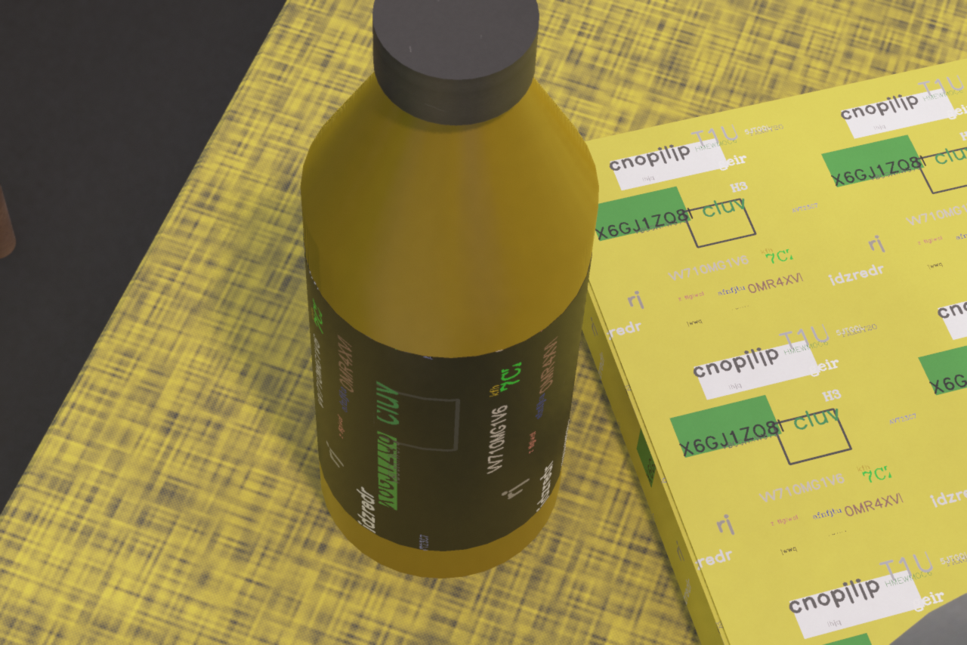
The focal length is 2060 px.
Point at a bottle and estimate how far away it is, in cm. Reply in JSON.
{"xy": [446, 288], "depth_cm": 39.4}
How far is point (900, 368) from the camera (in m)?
0.510
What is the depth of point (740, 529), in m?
0.484
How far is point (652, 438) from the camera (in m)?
0.497
